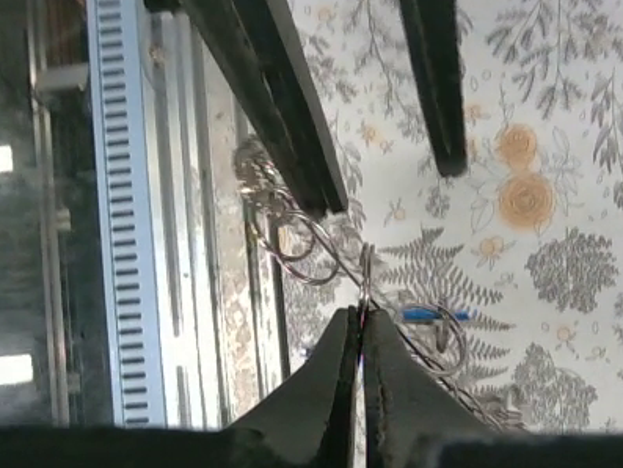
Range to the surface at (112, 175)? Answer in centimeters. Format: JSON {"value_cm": 48}
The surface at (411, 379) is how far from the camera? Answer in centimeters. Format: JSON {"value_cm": 10}
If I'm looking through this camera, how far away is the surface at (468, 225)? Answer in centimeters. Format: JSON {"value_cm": 43}
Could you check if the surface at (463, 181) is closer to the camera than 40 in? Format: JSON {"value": true}
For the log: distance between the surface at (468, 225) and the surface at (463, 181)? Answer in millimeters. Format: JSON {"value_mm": 32}
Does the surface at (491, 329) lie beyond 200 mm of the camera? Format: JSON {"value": true}
